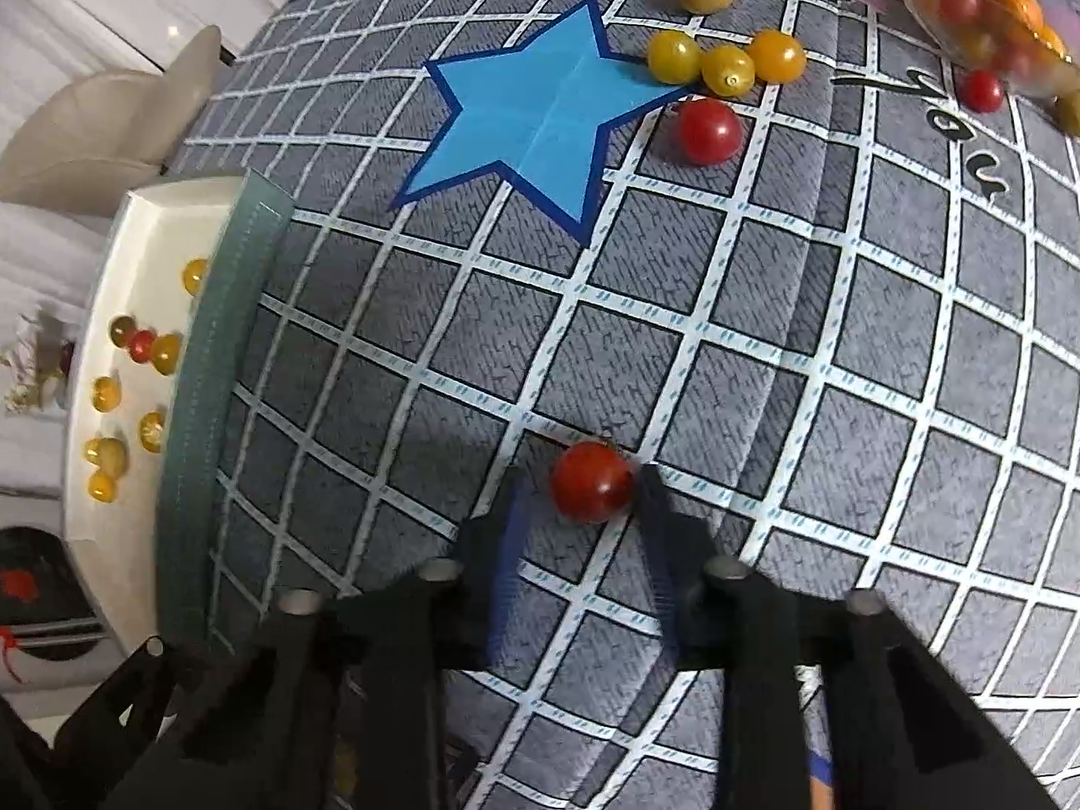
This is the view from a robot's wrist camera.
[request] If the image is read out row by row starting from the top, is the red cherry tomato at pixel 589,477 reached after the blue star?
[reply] yes
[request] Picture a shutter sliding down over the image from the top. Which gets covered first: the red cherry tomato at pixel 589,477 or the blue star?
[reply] the blue star
